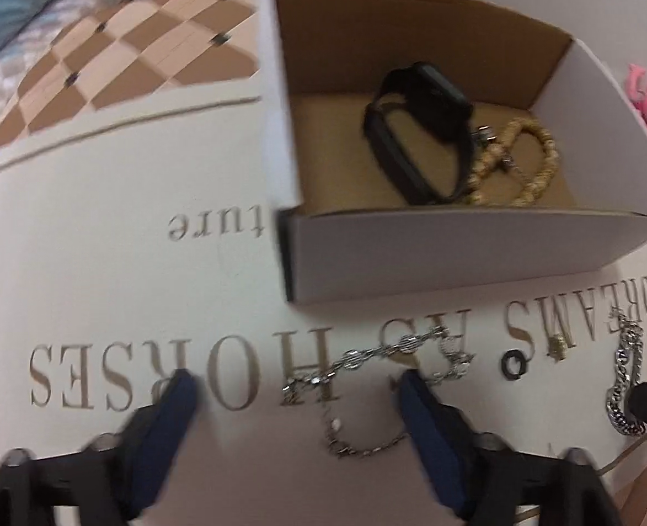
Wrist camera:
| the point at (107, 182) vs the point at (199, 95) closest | point at (107, 182) |
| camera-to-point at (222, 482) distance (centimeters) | 10 |
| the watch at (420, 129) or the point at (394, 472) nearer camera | point at (394, 472) |
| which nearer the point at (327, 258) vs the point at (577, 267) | point at (327, 258) |
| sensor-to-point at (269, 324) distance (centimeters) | 13 |
